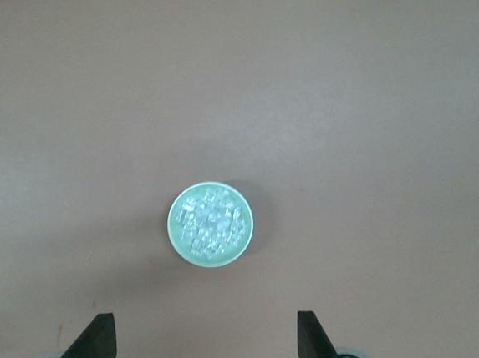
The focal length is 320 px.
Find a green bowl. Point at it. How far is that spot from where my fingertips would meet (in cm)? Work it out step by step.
Where the fingertips would meet: pixel (206, 319), depth ~ 16.4 cm
Green bowl: pixel (196, 191), depth ~ 52.2 cm
Forward = object depth - fingertip depth = 52.2 - 16.4 = 35.8 cm
Right of the fingertips ~ -3.9 cm
Down from the fingertips ~ -7.6 cm
Straight-line distance = sqrt(forward**2 + right**2 + down**2) = sqrt(35.8**2 + (-3.9)**2 + (-7.6)**2) = 36.8 cm
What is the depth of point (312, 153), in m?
0.55
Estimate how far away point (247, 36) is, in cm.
52.5
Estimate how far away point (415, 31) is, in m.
0.52
